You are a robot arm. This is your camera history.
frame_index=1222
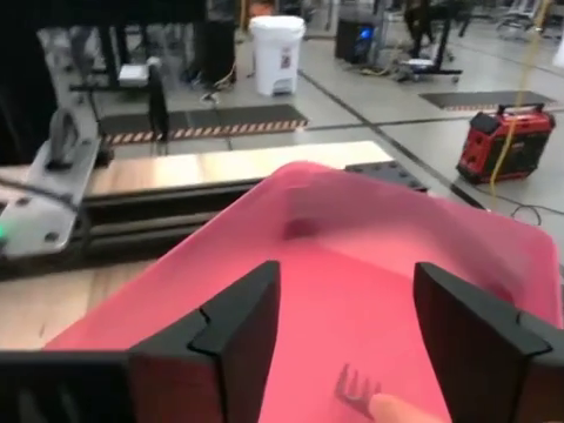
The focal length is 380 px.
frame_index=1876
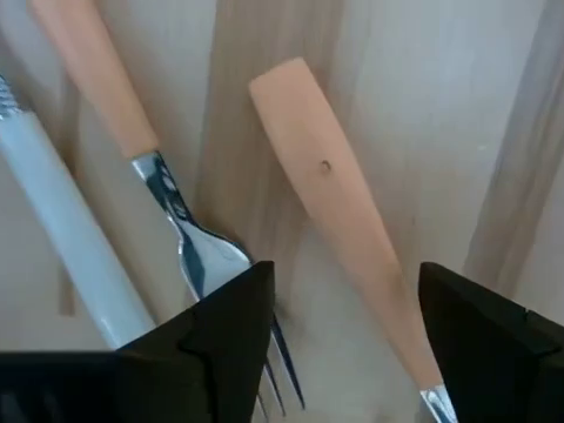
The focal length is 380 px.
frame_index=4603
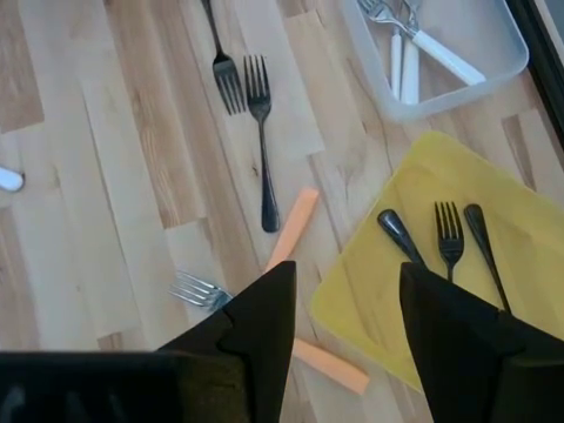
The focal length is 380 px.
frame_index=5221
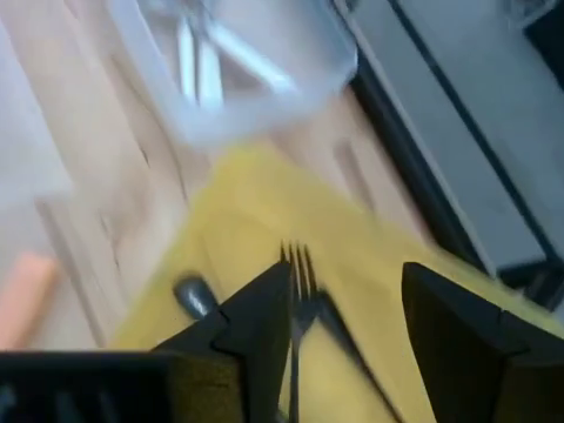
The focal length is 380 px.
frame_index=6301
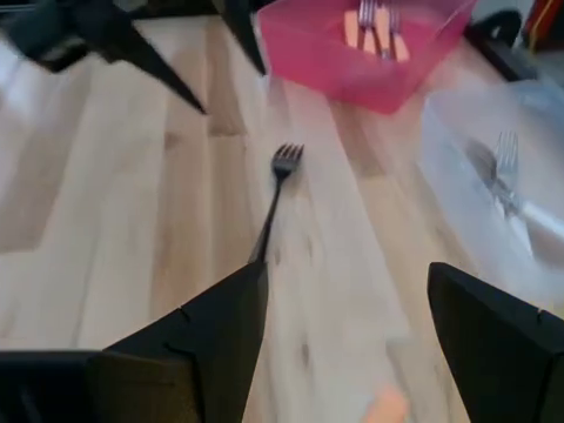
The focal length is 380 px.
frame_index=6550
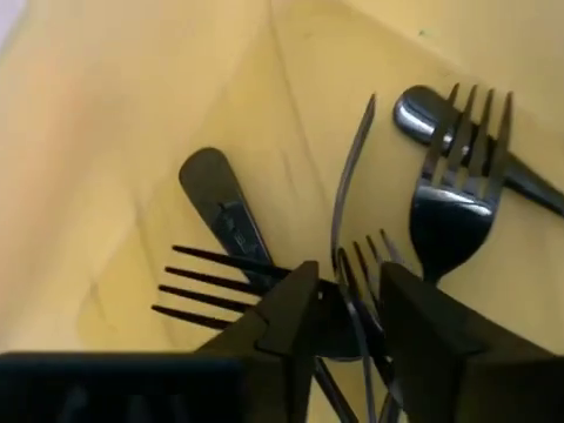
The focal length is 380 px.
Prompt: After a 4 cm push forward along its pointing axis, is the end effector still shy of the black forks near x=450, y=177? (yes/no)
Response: no

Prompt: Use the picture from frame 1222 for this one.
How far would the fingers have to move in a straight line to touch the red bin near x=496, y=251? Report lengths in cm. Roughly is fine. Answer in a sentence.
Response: The red bin near x=496, y=251 is located 17 cm from the end effector's fingertips.

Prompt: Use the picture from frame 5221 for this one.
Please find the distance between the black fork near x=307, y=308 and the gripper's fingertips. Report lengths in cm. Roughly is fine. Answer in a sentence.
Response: Distance from the claw tips to the black fork near x=307, y=308 is estimated at 15 cm.

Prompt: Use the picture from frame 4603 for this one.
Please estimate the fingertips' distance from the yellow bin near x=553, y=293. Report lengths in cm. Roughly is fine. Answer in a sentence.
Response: From the end effector fingertips to the yellow bin near x=553, y=293 it is 33 cm.

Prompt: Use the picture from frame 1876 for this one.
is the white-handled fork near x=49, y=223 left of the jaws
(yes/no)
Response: yes

